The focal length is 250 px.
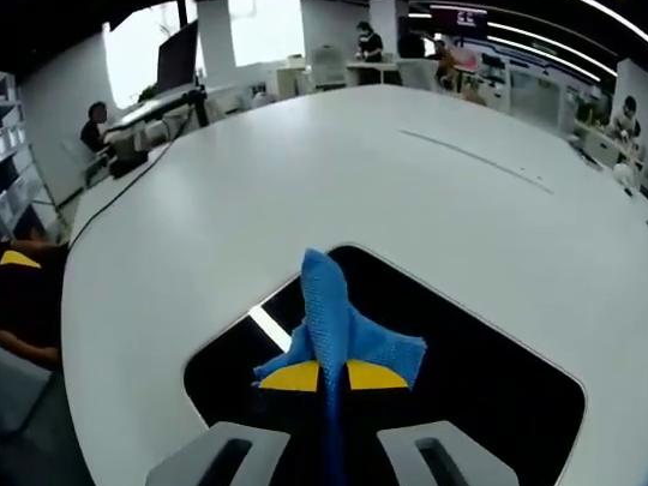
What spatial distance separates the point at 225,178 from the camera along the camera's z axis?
319 millimetres

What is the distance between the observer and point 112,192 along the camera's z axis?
0.36 m

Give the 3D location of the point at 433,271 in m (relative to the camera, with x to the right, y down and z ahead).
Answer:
(0.083, 0.021, 0.178)

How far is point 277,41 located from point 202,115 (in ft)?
16.01

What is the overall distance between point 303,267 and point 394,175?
19.8 centimetres

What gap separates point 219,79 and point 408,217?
5192 mm

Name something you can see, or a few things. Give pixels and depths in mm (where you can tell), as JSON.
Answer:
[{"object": "dark rectangular mirror", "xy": [485, 376]}, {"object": "table", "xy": [280, 171], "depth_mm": 318}, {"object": "blue cleaning cloth", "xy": [329, 316], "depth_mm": 120}]

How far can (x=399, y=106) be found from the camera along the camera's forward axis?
0.60 m

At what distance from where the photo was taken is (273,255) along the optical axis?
20.4cm

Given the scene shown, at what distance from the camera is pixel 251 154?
37.5 centimetres

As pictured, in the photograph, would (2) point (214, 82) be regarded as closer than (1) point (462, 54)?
No

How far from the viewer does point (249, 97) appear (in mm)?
4297

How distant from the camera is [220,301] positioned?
0.561 feet

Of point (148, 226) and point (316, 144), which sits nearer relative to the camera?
point (148, 226)

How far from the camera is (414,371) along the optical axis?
4.44 inches

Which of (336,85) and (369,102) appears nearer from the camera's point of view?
(369,102)

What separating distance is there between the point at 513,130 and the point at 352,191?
596mm

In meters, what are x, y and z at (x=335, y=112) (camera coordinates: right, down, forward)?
(0.028, -0.311, 0.547)
